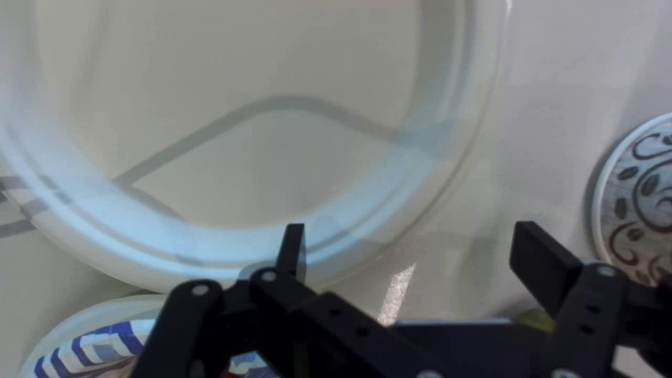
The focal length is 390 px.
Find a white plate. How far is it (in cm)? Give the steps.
Position in the image: (134, 307)
Opposite edges: (29, 353), (161, 295)
Size in the image = √((161 - 29)² + (353 - 295)²) = 144 px
Actual size ≈ 6.3 cm
Distance = focal length · actual size / size in the image = 390 · 6.3 / 144 = 17.1 cm
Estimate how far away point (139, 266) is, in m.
0.160
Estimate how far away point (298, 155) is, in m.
0.173
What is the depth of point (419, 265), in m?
0.181
